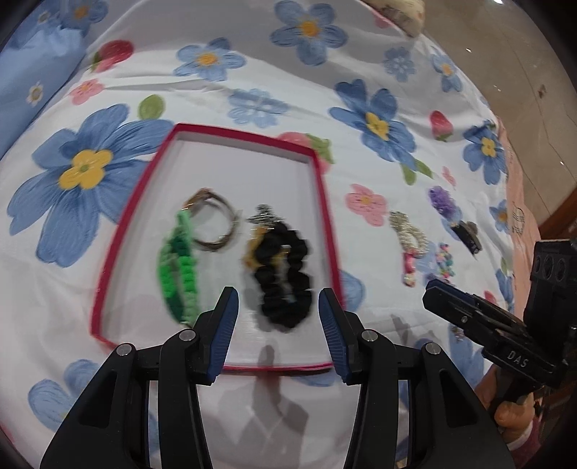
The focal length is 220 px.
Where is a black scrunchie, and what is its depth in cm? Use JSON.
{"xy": [285, 313], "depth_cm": 17.7}
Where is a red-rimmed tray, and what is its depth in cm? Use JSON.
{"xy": [251, 170], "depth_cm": 28.7}
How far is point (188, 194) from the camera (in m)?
0.24
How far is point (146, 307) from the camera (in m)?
0.16
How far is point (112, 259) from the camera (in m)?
0.15
